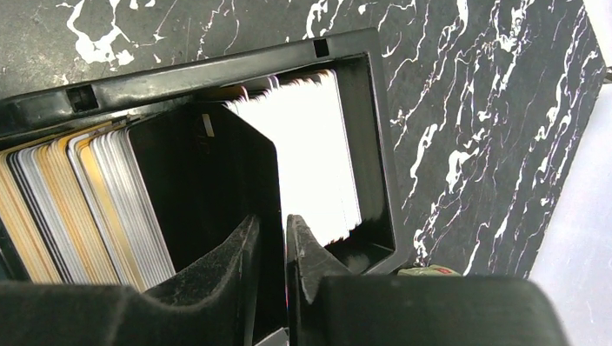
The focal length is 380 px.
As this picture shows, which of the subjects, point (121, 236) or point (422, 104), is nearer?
point (121, 236)

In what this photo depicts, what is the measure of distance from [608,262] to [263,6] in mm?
513

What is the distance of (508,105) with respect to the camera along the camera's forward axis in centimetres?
39.9

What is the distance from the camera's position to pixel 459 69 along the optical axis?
340 mm

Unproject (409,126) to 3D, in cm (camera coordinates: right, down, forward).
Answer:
(8.3, -3.8, 31.0)

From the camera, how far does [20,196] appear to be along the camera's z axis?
0.415ft

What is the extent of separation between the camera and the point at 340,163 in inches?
7.58

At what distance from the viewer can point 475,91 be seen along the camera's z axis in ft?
1.180

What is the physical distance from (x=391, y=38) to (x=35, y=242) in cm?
25.7

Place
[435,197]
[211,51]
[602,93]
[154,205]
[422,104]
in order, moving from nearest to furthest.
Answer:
1. [154,205]
2. [211,51]
3. [422,104]
4. [435,197]
5. [602,93]

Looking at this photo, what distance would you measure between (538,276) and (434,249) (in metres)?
0.246

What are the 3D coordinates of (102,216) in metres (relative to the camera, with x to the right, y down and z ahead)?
(-0.079, 0.017, 0.143)

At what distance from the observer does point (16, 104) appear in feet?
0.316

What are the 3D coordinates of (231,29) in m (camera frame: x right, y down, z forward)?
(-0.042, -0.080, 0.210)

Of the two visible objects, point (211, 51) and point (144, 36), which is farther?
point (211, 51)

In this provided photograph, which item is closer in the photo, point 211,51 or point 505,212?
point 211,51

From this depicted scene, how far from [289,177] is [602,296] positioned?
0.483 metres

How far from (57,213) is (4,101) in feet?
0.168

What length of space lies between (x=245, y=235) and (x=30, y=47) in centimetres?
12.9

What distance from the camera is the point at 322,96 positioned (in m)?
0.181

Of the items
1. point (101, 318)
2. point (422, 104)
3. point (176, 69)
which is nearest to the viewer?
point (101, 318)

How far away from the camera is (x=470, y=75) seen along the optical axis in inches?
13.87

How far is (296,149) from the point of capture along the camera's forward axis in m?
0.176
